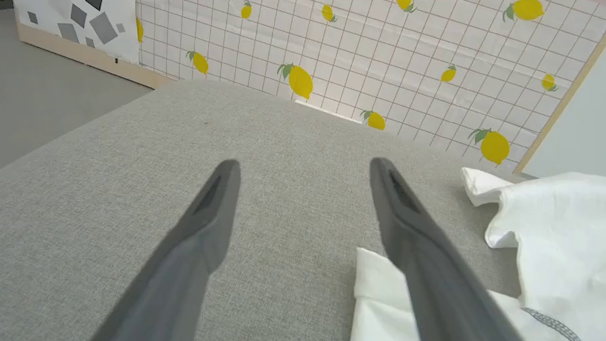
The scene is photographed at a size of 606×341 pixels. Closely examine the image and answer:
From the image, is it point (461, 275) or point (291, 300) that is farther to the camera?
point (291, 300)

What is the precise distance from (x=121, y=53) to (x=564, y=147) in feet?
4.847

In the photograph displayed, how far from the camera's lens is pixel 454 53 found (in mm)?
834

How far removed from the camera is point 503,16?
30.17 inches

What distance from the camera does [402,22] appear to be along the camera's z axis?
826mm

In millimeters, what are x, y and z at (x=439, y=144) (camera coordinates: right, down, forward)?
(399, -77, 967)

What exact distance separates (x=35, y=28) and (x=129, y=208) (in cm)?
133.2

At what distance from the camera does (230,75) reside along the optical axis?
101.8 centimetres

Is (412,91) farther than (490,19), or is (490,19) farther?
(412,91)

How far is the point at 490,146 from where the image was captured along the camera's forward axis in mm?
935

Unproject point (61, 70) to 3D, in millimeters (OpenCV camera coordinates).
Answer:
(-867, -357, 1111)

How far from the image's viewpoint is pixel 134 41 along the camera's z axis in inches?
41.15

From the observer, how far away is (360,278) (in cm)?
24.8

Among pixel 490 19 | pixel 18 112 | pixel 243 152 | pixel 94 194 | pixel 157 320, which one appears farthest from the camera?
pixel 18 112

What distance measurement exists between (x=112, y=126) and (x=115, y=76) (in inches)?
38.50

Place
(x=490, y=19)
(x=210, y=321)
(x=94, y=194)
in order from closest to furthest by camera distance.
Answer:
(x=210, y=321) → (x=94, y=194) → (x=490, y=19)

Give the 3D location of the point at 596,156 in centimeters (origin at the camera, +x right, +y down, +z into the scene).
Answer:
(90.5, -4.1, 101.2)

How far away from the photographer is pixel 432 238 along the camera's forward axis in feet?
0.261

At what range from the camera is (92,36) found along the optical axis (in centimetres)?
107.7

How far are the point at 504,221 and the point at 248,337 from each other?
0.804 ft

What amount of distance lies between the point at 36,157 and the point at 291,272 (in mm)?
265

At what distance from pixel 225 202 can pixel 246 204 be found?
0.640ft
